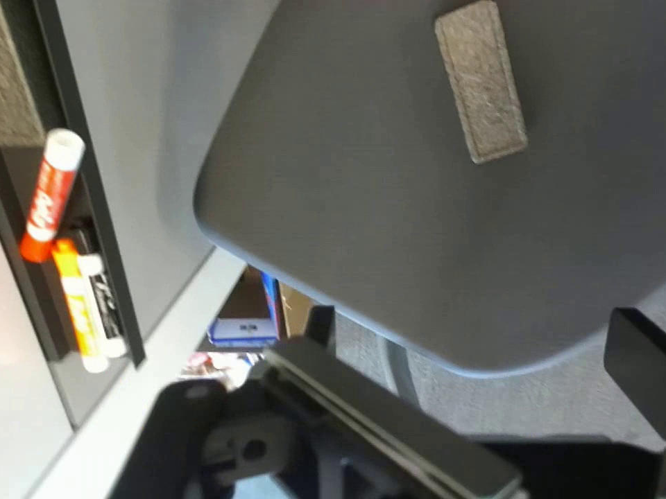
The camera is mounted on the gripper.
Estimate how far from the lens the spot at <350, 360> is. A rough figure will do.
Approximately 159 cm.
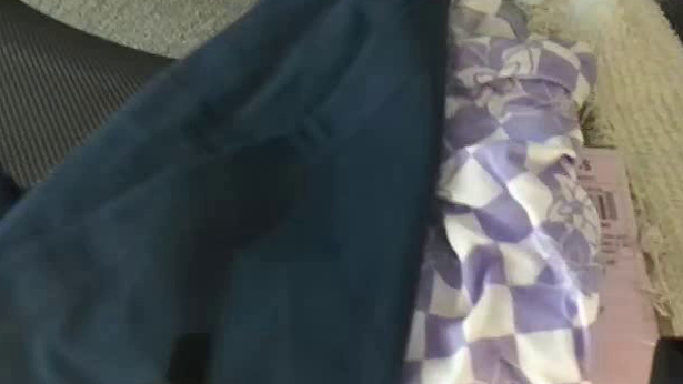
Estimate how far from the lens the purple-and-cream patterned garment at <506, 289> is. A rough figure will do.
Approximately 23 cm.
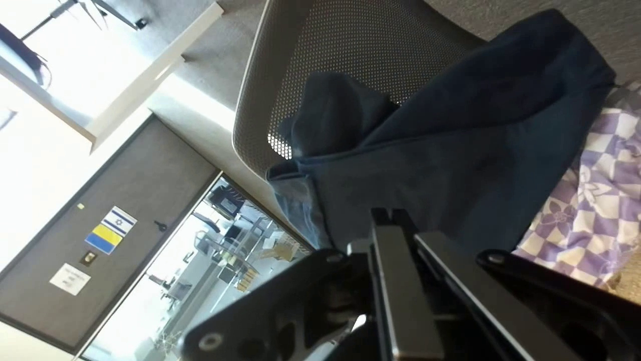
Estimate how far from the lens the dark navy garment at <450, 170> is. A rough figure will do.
Approximately 27 cm.
